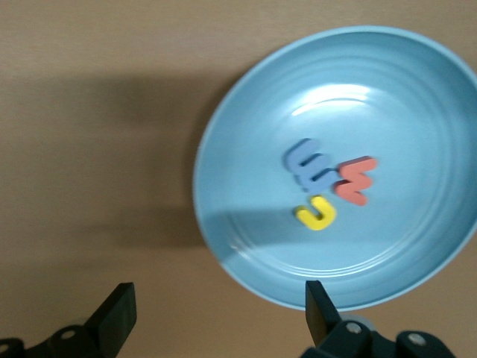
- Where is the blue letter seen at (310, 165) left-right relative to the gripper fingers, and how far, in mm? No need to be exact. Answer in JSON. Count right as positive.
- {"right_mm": 59}
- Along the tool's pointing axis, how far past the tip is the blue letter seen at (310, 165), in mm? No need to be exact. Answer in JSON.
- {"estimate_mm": 40}
